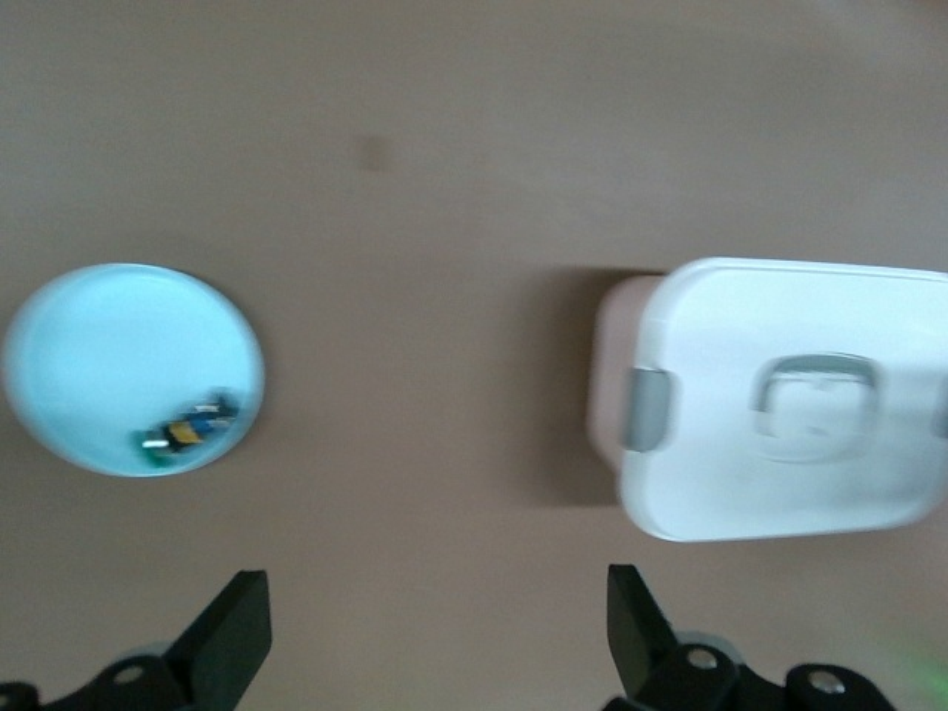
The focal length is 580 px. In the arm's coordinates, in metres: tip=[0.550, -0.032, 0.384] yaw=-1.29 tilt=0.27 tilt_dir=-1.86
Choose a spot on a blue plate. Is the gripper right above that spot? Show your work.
Blue plate: at (116, 347)
Where the gripper would land: (370, 335)
Gap right in the picture ≈ -0.213 m
Gap up in the picture ≈ 0.003 m
Picture right, in the arm's axes = (cos(yaw), sin(yaw)) = (cos(-1.29), sin(-1.29)) = (0.277, -0.961)
Picture up, in the arm's axes = (-sin(yaw), cos(yaw)) = (0.961, 0.277)
Move = gap right × picture right + gap up × picture up = -0.213 × (0.277, -0.961) + 0.003 × (0.961, 0.277) = (-0.056, 0.206) m
Goal = tip + move = (0.550, -0.032) + (-0.056, 0.206) = (0.494, 0.174) m
Length of the move = √((-0.056)² + 0.206²) = 0.213 m
Lined up (within 0.02 m)? 0.213 ≥ 0.02, so no
